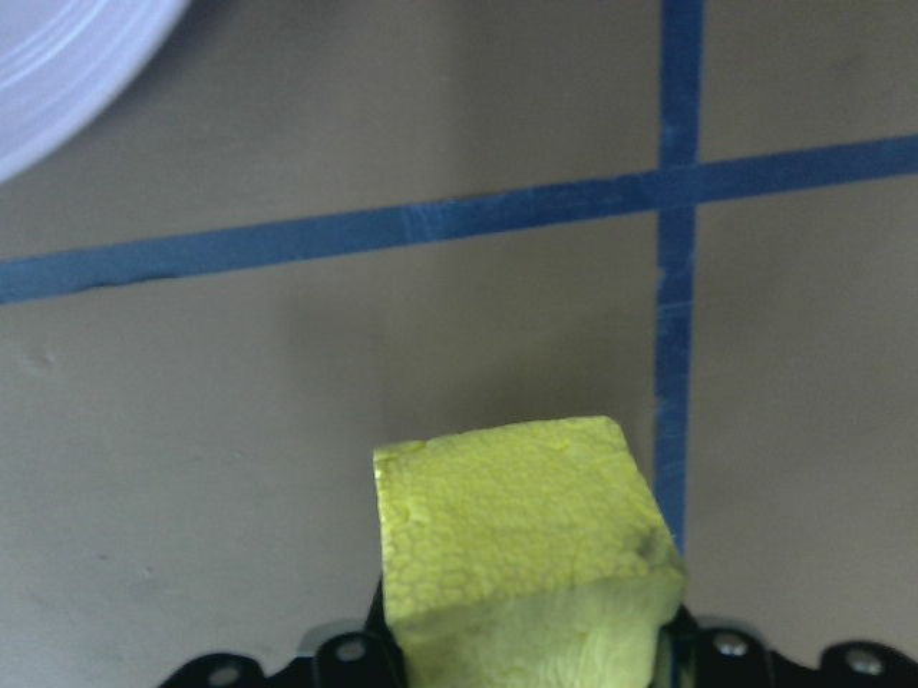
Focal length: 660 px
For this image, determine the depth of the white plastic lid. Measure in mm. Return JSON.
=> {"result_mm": 130}
